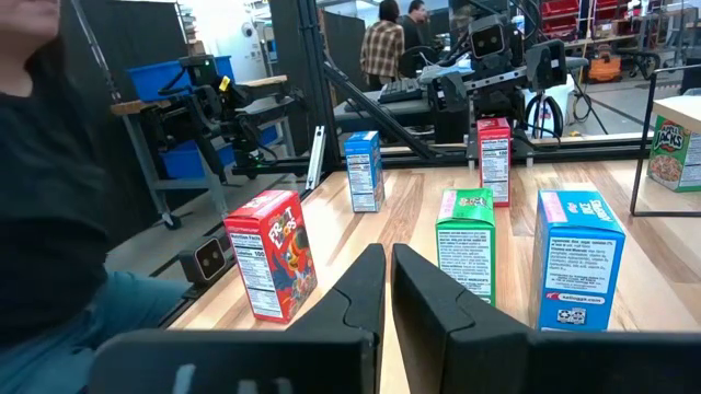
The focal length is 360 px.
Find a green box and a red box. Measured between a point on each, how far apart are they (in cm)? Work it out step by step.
Green box: pixel (466, 234), depth ≈ 25.7 cm
Red box: pixel (266, 230), depth ≈ 32.9 cm
Difference in the image plane ≈ 16.2 cm
Depth difference = 32.9 - 25.7 = 7.2 cm
Straight-line distance = √(difference in the image plane² + depth difference²) = √(16.2² + 7.2²) = 17.7 cm
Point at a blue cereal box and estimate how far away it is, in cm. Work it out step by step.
Location: (364, 160)
Opposite edges: (360, 133), (368, 211)
Span in pixels = √((368 - 360)² + (211 - 133)²) = 78 px
True span ≈ 12.7 cm
Depth = focal length · true span / span in pixels = 360 · 12.7 / 78 = 58.6 cm
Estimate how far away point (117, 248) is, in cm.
263.9
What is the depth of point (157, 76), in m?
2.085
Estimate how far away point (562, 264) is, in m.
0.236
